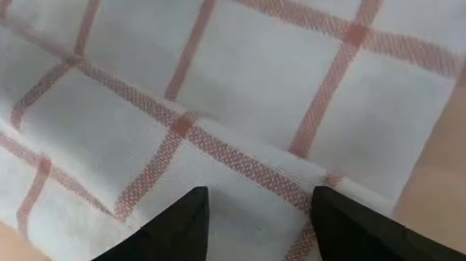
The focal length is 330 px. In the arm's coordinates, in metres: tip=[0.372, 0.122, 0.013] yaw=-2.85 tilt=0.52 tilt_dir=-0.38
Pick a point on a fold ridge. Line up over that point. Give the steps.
Fold ridge: at (246, 161)
Spot straight below the gripper: (267, 201)
Gap right in the image ≈ -0.009 m
Gap up in the image ≈ 0.013 m
Image right, in the arm's axes = (cos(yaw), sin(yaw)) = (cos(-2.85), sin(-2.85)) = (-0.958, -0.287)
Image up, in the arm's axes = (-sin(yaw), cos(yaw)) = (0.287, -0.958)
Move = gap right * image right + gap up * image up = -0.009 * (-0.958, -0.287) + 0.013 * (0.287, -0.958) = (0.012, -0.010) m
Target = tip + move = (0.372, 0.122) + (0.012, -0.010) = (0.384, 0.112) m
Distance to move = sqrt(0.012^2 + (-0.010)^2) = 0.016 m
Lined up before moving (within 0.02 m)? 0.016 < 0.02, so yes
